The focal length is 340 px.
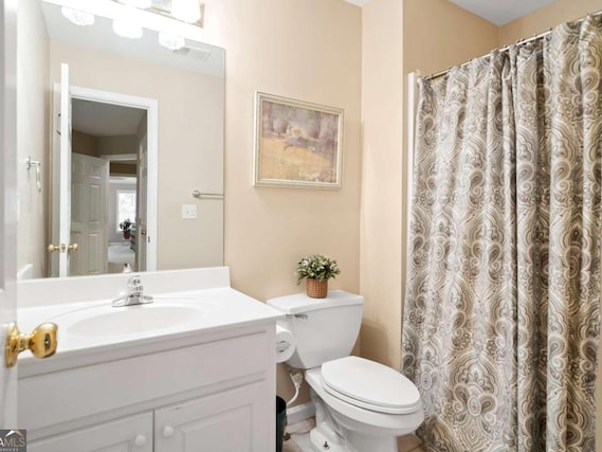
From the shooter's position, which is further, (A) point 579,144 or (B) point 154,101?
(B) point 154,101

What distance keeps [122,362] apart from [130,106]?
3.55ft

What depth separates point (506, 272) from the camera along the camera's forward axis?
1.43 m

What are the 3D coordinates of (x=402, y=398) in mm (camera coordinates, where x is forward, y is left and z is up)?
(1390, -411, -698)

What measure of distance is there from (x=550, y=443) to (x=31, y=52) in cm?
236

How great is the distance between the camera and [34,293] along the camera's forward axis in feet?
4.20

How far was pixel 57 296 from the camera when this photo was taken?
4.35ft

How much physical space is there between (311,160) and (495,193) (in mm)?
945

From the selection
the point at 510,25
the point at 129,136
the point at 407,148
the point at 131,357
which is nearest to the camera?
the point at 131,357

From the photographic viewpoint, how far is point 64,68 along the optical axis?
136 centimetres

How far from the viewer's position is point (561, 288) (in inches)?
49.0

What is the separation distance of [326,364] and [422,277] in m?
0.67

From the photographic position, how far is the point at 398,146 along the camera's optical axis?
1890mm

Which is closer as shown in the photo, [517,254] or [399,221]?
[517,254]

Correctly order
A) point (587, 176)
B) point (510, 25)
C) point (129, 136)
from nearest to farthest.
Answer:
point (587, 176), point (129, 136), point (510, 25)

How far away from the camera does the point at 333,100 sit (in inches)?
80.7

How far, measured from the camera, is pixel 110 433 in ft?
3.23

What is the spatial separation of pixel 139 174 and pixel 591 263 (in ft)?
5.94

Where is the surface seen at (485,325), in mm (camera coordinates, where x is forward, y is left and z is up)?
(1503, -804, -434)

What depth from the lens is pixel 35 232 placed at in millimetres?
1278

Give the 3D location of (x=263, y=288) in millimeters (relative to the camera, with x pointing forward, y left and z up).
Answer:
(1831, 200, -334)

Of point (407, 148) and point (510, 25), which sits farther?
point (510, 25)

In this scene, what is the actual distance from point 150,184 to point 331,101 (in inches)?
45.0
